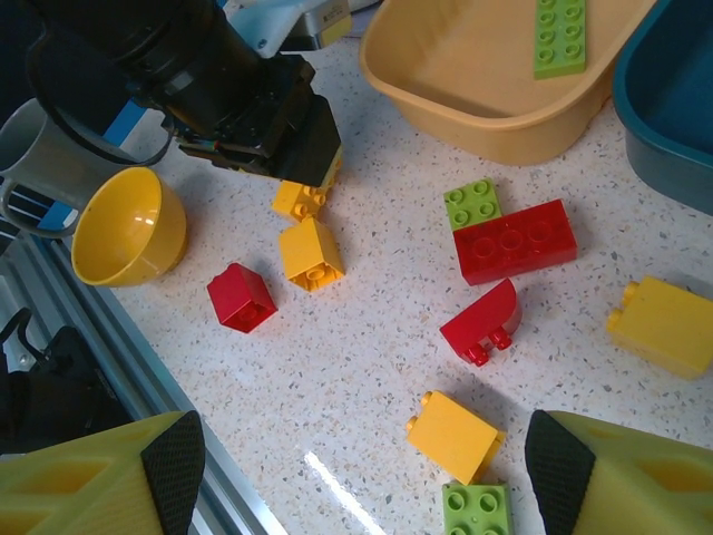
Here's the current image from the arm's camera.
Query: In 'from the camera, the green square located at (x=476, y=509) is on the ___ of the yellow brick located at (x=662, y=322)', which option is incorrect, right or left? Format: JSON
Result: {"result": "right"}
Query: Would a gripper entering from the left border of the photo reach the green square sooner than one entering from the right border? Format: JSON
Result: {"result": "no"}
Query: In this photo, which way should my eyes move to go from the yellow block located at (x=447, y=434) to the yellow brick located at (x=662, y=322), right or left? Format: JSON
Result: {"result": "right"}
